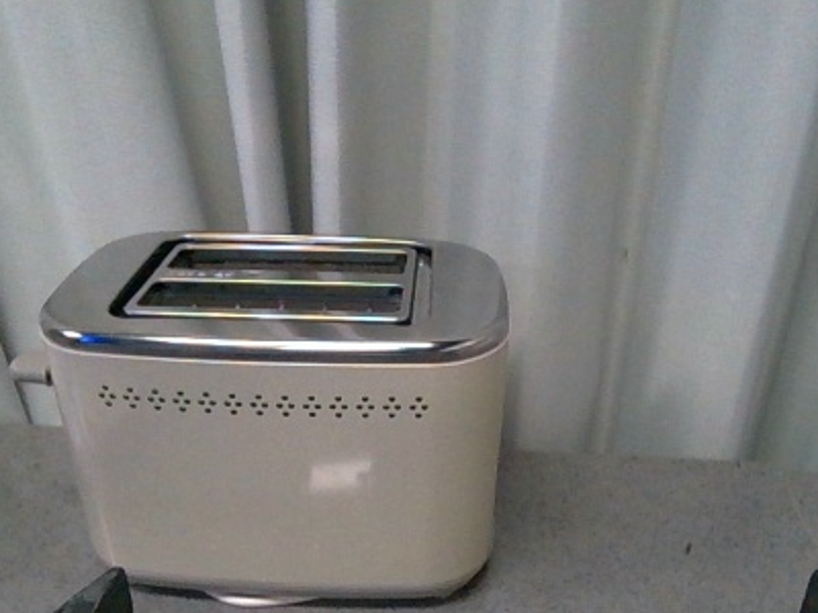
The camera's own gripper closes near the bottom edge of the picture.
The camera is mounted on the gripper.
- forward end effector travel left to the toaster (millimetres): 280
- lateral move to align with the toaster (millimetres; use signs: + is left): 61
